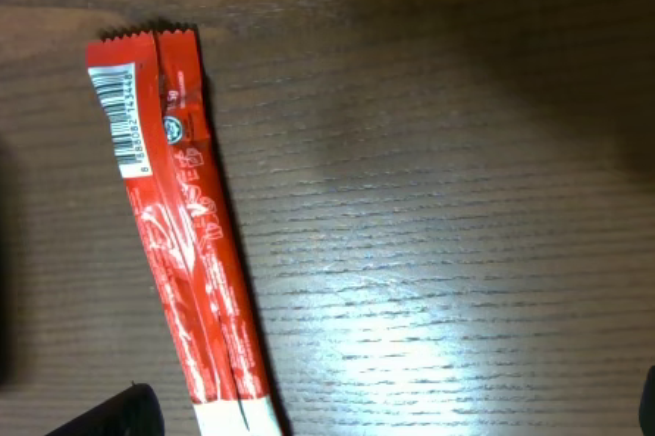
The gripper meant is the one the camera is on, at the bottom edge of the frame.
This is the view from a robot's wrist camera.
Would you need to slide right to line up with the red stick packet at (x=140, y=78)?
No
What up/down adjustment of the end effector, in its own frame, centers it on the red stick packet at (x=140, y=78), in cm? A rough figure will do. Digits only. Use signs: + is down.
-6
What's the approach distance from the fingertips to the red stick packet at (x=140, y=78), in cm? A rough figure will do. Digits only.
7
